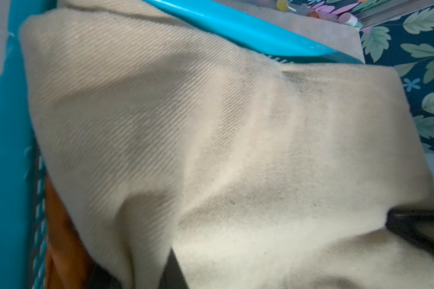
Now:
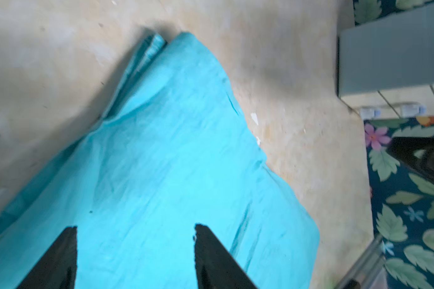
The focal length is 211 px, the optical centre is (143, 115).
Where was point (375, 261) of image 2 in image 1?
out of view
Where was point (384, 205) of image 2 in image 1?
out of view
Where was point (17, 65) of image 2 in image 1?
out of view
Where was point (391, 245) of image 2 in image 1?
out of view
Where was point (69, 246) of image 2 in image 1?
on the gripper
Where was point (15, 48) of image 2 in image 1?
out of view
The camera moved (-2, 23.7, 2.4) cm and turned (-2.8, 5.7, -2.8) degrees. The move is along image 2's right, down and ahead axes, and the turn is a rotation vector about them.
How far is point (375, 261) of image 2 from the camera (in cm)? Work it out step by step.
Same point in image 1: out of view, so can't triangulate
Depth by eye ≈ 50.2 cm
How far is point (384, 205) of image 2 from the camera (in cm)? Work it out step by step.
Same point in image 1: out of view, so can't triangulate
Depth by eye ≈ 54.2 cm
